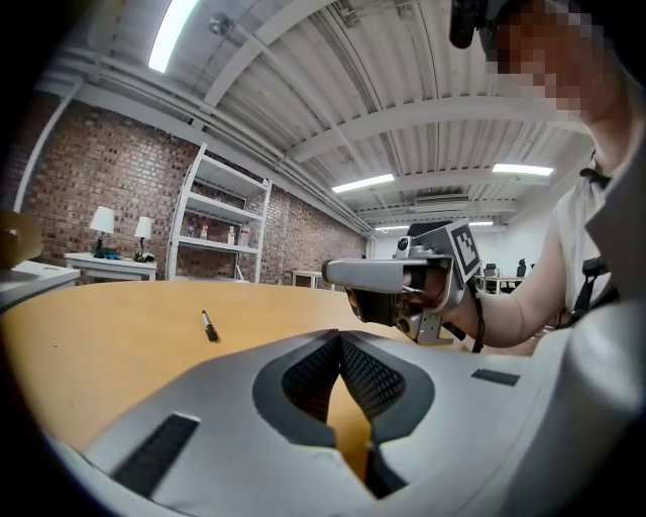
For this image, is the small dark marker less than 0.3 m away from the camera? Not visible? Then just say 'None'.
Yes
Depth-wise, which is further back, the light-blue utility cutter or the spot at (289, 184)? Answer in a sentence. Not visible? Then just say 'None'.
None
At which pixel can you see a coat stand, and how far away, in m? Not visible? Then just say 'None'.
None
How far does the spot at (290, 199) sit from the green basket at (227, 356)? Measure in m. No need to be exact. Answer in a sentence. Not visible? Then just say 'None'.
None
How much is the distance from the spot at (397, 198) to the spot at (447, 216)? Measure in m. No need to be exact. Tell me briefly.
Close to 1.9 m.
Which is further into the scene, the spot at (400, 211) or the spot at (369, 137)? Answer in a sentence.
My answer is the spot at (400, 211).
